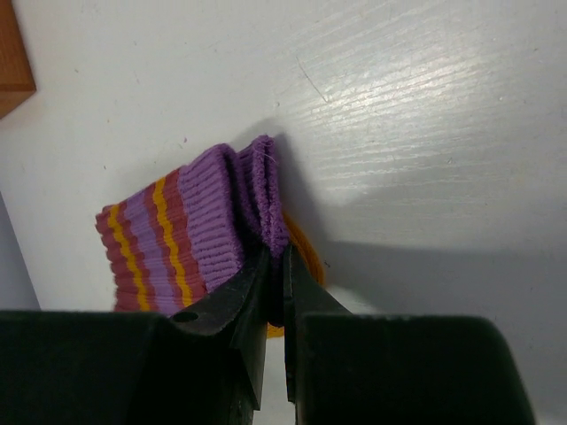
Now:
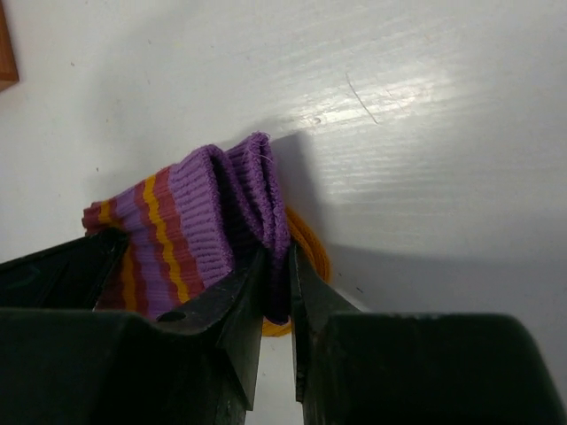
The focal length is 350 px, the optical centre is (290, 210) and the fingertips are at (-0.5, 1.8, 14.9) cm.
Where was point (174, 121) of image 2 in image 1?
[164, 119]
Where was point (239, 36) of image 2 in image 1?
[206, 30]
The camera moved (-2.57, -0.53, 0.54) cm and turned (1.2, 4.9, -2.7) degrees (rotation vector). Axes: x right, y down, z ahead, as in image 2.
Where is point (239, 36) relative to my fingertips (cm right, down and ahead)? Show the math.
Same point in image 1: (206, 30)
Lens distortion: small
With the camera's turn undone = (206, 30) rotated by (-1.2, -4.9, 2.7) degrees = (183, 31)
Parallax in x = 183 − 239 = -56 px
Pixels from centre = 183 − 290 = -107 px
Depth = (focal length × move right − pixels from centre × move ahead) ÷ parallax = (350 × (-2.57) − (-107) × 0.54) ÷ (-56) = (-899.5 − (-57.78)) ÷ (-56) = -841.72 ÷ (-56) = 15.0 cm
Right of the camera = (x − centre x) × depth ÷ focal length = (239 − 290) × 15.0 ÷ 350 = -2.2 cm
Down from the camera = (y − centre y) × depth ÷ focal length = (36 − 210) × 15.0 ÷ 350 = -7.5 cm
Offset = (right, down, depth) − fingertips = (-2.2, -7.5, 15.0) − (-0.5, 1.8, 14.9) = (-1.7, -9.3, 0.1) cm
If I closed now, would that point be between the fingertips? no
